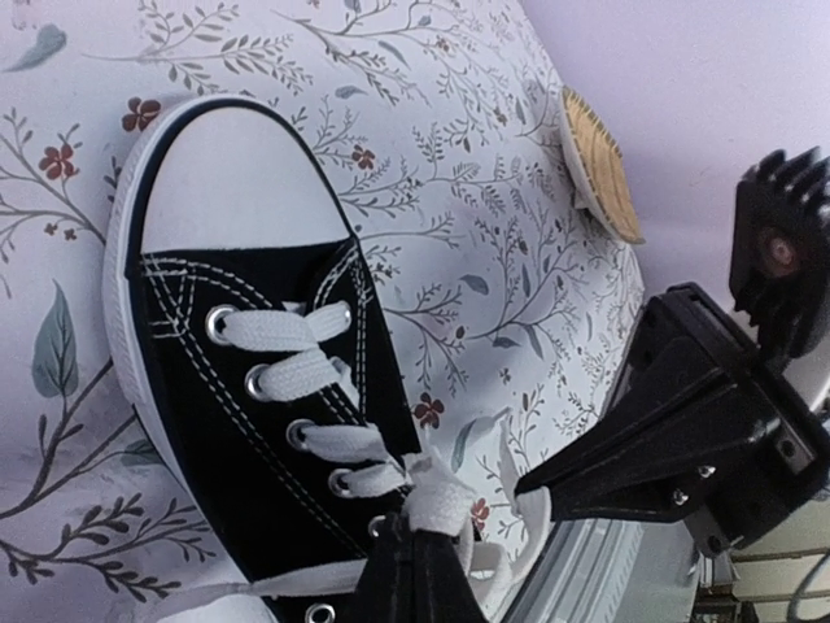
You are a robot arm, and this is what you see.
* **TCP lateral offset to the shoe at 249,336:** 1.5 in left.
* **forward gap from the fingertips along the tool axis to the shoe at 249,336:** 0.9 in.
* **Wrist-cam up/down from the gripper axis toward the shoe at 249,336:** Up.
